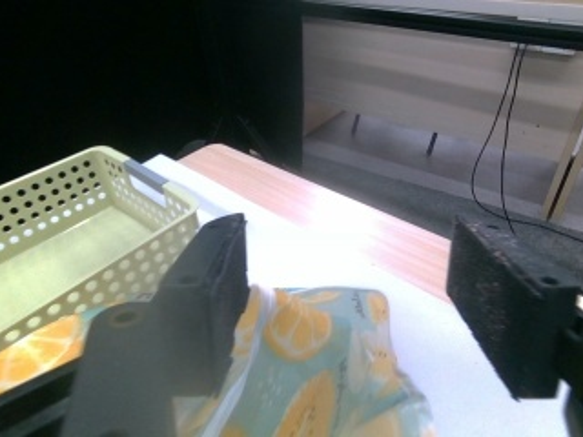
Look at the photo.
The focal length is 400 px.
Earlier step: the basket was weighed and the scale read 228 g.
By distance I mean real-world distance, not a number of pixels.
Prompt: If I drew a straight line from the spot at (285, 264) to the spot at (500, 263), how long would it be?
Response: Somewhere around 33.4 cm.

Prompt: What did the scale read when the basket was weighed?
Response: 228 g

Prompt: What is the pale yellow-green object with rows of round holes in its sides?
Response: It is a plastic basket.

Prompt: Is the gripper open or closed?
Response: It is open.

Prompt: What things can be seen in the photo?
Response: Gripper fingers, a plastic basket, orange-patterned material, a table, white sheet, black cables

